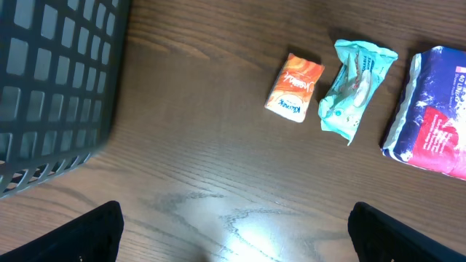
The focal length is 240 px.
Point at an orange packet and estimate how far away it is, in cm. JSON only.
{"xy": [288, 100], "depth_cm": 28.6}
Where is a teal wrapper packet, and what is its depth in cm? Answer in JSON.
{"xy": [368, 59], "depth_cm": 27.1}
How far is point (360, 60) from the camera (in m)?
0.270
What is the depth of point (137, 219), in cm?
34.4
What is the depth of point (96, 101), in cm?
28.3
